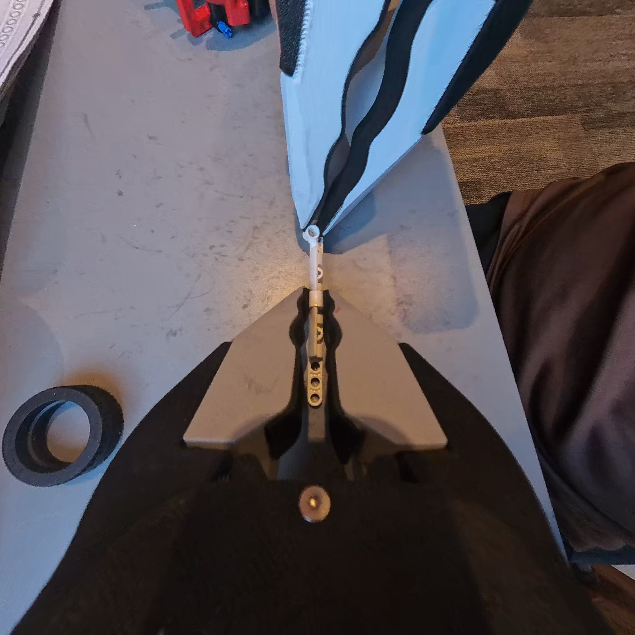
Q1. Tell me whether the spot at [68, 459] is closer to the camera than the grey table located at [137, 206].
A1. yes

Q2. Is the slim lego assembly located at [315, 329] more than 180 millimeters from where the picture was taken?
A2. no

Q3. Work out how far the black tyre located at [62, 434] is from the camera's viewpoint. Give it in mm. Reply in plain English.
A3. Estimated at 132 millimeters.

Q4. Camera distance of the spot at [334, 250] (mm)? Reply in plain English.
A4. Around 161 millimeters.

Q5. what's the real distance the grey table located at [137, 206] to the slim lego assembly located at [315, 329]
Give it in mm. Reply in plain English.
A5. About 131 millimeters.

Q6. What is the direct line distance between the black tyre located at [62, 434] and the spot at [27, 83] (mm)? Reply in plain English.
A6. Just about 220 millimeters.

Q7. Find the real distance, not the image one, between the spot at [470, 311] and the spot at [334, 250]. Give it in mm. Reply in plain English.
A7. About 89 millimeters.

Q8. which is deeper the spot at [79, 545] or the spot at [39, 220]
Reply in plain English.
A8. Farther: the spot at [39, 220]

